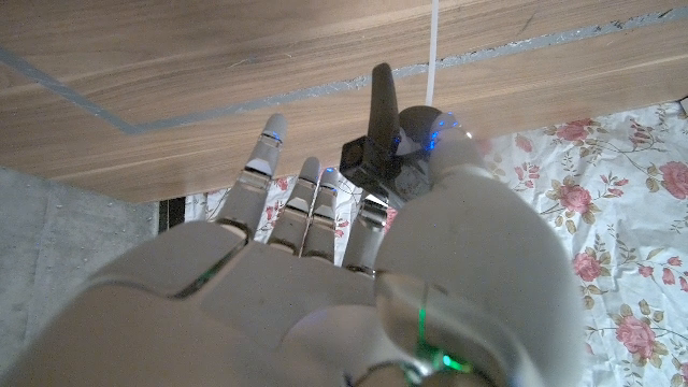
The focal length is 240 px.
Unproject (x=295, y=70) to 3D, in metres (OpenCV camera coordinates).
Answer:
(-0.064, -0.147, 0.290)

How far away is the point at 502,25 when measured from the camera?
281 mm

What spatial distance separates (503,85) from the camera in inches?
15.23

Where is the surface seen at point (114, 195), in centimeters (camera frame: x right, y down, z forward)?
(-49.3, -1.3, 50.6)

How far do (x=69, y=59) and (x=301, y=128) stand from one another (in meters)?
0.255

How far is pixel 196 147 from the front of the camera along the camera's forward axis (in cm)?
40.2

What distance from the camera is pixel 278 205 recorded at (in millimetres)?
572

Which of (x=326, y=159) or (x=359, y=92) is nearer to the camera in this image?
(x=359, y=92)

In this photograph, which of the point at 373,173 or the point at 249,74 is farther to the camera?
the point at 249,74

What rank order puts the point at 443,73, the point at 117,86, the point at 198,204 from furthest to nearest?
the point at 198,204 > the point at 443,73 > the point at 117,86

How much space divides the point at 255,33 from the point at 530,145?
59.6 cm

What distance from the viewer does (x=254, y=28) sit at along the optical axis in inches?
9.26

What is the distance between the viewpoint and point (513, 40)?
0.996 feet

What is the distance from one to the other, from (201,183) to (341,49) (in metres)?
0.421

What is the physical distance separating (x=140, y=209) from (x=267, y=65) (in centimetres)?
53.7

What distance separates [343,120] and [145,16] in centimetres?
25.7

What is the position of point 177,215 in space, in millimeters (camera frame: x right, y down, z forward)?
(-429, 32, 605)

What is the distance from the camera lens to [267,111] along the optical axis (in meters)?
0.349

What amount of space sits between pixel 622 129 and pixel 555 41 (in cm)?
41.7

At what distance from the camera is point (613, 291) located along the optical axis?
1.453ft

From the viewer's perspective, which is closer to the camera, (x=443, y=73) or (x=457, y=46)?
(x=457, y=46)

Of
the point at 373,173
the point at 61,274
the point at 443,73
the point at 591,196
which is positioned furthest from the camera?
the point at 591,196

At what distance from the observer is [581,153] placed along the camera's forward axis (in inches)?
20.60
